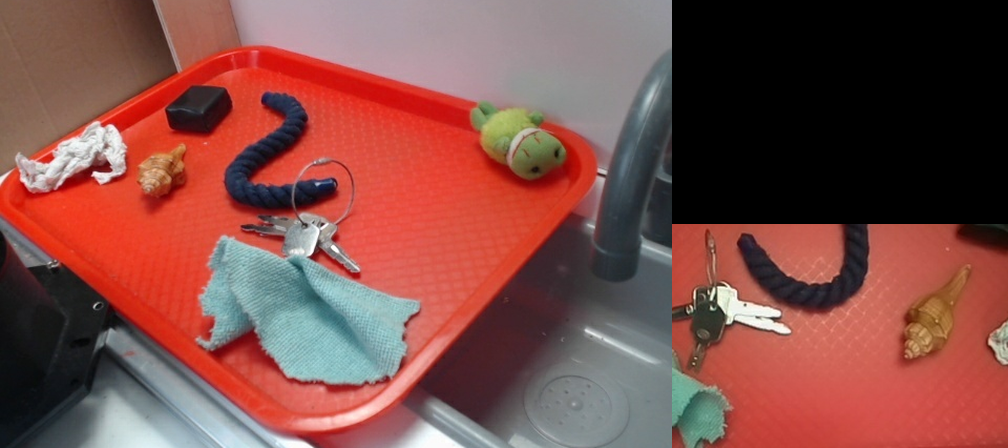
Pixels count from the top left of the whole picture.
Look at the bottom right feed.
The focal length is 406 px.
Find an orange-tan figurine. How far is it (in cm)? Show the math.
Pixel: (935, 315)
Edges: (914, 304), (952, 317)
Span in pixels = sqrt((952 - 914)**2 + (317 - 304)**2) = 40 px
Real span ~ 2.8 cm
Distance = focal length * real span / span in pixels = 406 * 2.8 / 40 = 28.4 cm
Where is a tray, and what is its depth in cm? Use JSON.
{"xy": [817, 408], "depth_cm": 28.1}
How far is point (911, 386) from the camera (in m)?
0.283
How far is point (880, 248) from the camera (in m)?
0.288
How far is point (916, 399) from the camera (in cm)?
28.2
